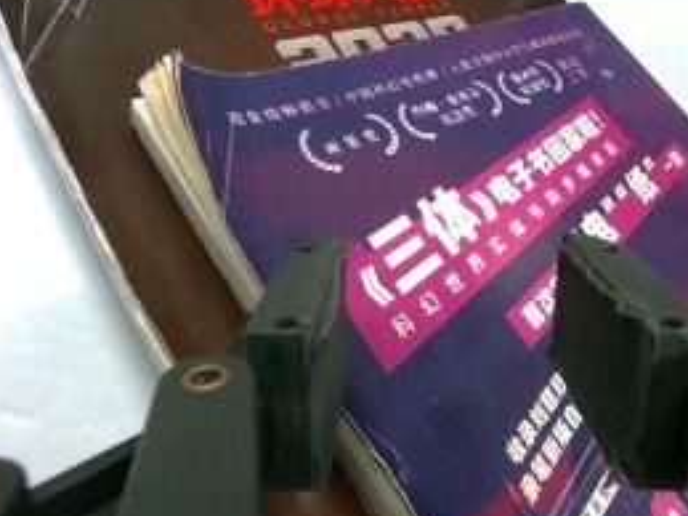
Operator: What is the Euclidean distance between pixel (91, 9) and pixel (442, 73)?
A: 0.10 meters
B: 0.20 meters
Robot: A
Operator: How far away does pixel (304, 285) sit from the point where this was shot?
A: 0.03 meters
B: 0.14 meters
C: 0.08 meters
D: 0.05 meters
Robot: C
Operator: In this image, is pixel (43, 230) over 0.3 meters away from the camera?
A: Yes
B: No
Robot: B
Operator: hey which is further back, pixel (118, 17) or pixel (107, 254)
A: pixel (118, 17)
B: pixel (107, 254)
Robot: A
